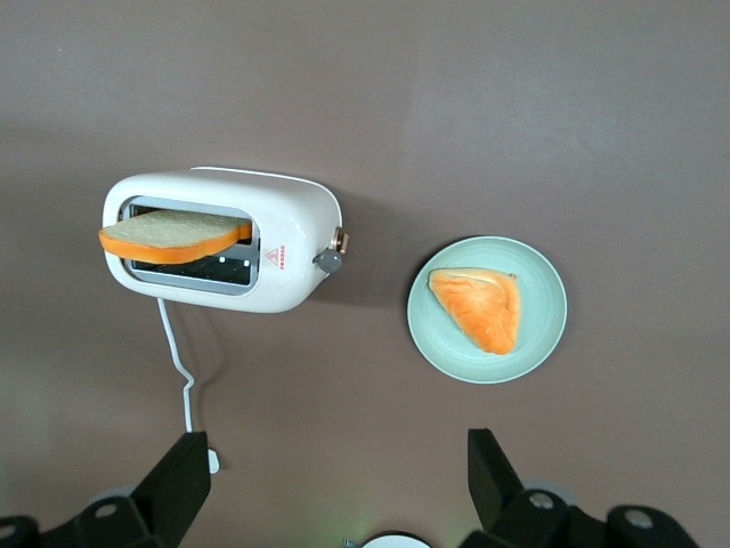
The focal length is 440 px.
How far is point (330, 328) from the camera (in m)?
0.617
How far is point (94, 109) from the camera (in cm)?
57.9
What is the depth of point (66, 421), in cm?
71.8
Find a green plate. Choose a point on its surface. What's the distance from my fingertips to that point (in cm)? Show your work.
Where the fingertips would meet: at (342, 426), depth ≈ 15.5 cm
Green plate: at (439, 339), depth ≈ 59.2 cm
Ahead = object depth - fingertip depth = 59.2 - 15.5 = 43.7 cm
Right of the fingertips ≈ 10.4 cm
Down from the fingertips ≈ 3.4 cm
Total distance = sqrt(ahead^2 + right^2 + down^2) = sqrt(43.7^2 + 10.4^2 + 3.4^2) = 45.0 cm
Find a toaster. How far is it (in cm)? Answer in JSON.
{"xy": [269, 271], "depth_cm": 43.3}
